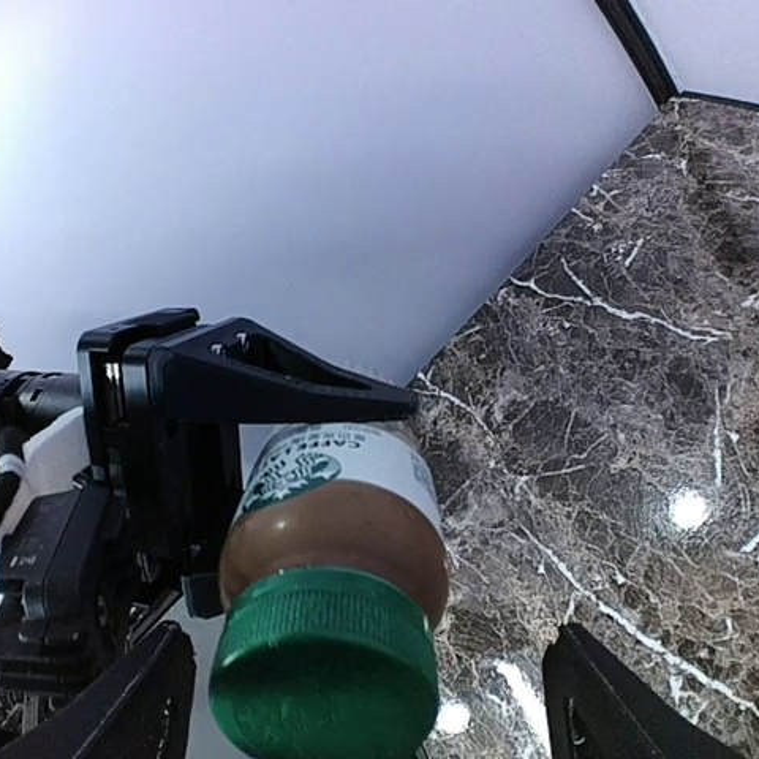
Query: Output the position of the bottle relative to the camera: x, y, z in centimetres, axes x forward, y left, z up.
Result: (9.6, 0.7, -3.6)
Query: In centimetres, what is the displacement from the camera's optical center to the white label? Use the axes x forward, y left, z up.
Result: (13.5, 1.6, -1.9)
